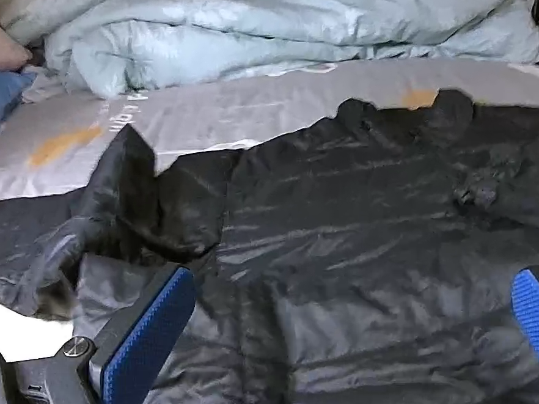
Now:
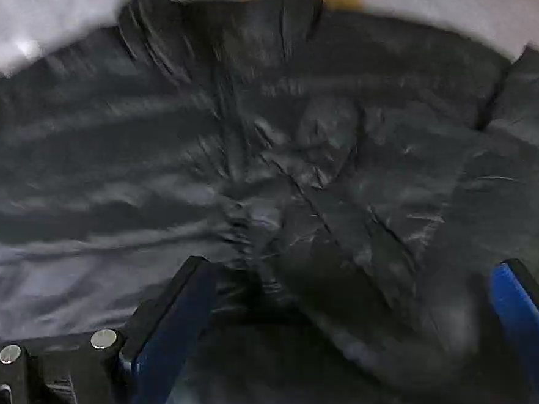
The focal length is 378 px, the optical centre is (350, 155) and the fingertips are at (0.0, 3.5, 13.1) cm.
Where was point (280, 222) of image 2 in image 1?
[496, 192]
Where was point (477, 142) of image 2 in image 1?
out of view
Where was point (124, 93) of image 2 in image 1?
[361, 155]
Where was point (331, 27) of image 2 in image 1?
[483, 117]
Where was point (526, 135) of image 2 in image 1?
out of view
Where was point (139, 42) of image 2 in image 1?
[360, 128]
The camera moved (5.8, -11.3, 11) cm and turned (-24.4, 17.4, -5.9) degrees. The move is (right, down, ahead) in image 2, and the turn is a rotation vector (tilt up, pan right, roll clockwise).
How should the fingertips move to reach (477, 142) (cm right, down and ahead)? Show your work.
In image 1: out of view, so can't triangulate
Estimated depth ≈ 23.8 cm
Right of the camera ≈ 8.3 cm
Down from the camera ≈ -0.9 cm
Offset = (right, down, depth) − fingertips = (8.3, -0.9, 23.8) − (0.0, 3.5, 13.1) = (8.3, -4.4, 10.7) cm
Between the fingers? no
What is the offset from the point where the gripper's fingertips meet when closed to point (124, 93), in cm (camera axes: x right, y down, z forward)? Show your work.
In image 1: (361, 155)
Lens distortion: too large to triangulate
Estimated depth ≈ 21.1 cm
Right of the camera ≈ -14.7 cm
Down from the camera ≈ -4.1 cm
Offset = (right, down, depth) − fingertips = (-14.7, -4.1, 21.1) − (0.0, 3.5, 13.1) = (-14.7, -7.6, 8.0) cm
Between the fingers? no
